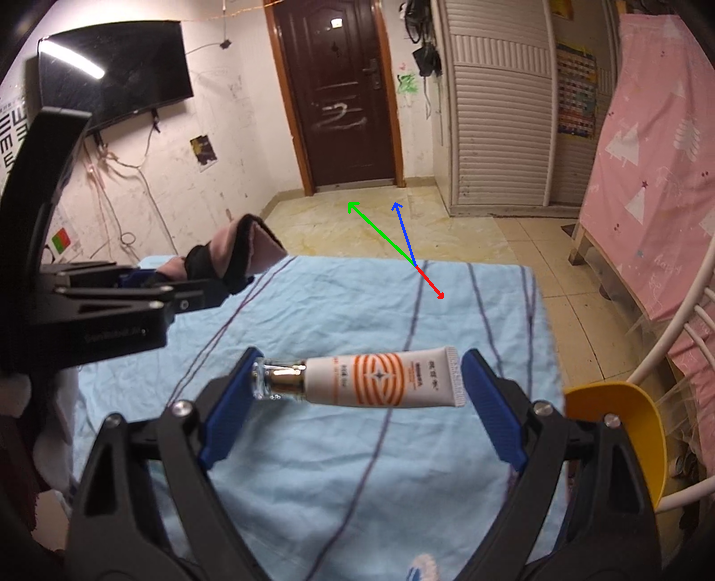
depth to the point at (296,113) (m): 1.95
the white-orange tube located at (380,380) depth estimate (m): 0.10
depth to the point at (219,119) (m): 1.47
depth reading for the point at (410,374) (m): 0.11
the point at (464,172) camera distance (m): 1.58
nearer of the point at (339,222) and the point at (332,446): point at (332,446)
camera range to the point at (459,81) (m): 1.20
